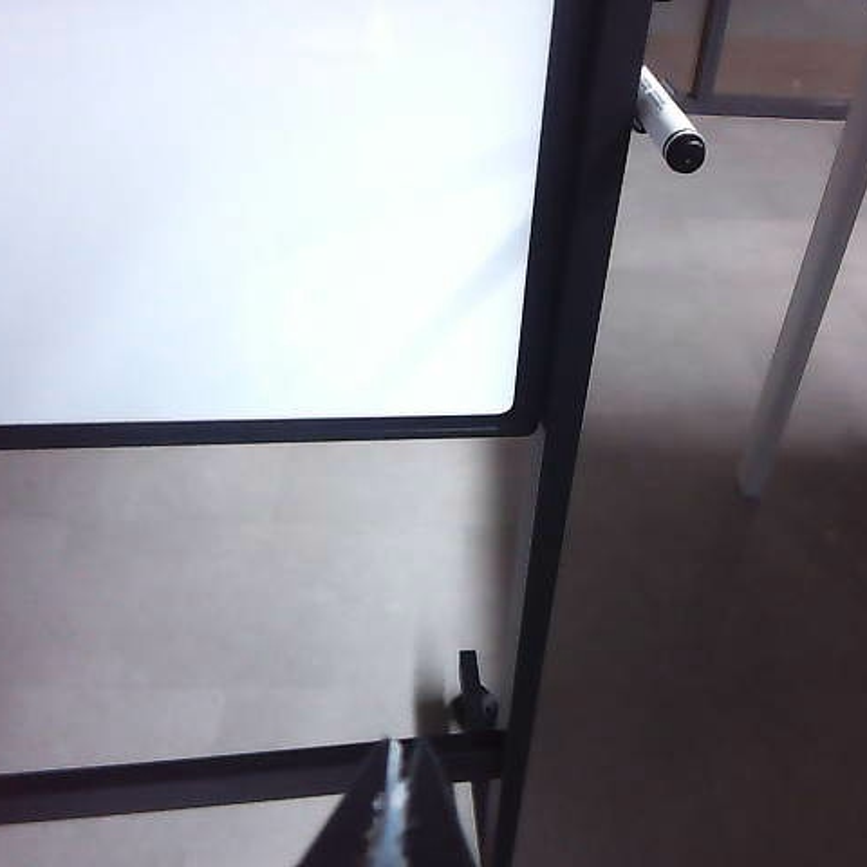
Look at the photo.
Along the tool's pointing axis, how far past the tip is the marker at pixel 671,127?
Answer: Approximately 288 mm
Left or right: where is the marker at pixel 671,127 relative to the jaws?
Answer: Right
